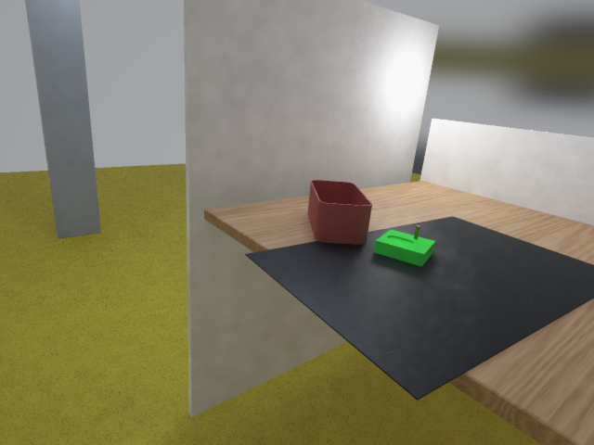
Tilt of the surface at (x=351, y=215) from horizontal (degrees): 90
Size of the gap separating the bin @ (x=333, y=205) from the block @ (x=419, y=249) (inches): 1.3
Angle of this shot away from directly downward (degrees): 71
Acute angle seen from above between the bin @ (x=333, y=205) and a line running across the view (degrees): 86
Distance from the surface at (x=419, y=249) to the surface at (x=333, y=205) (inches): 7.6
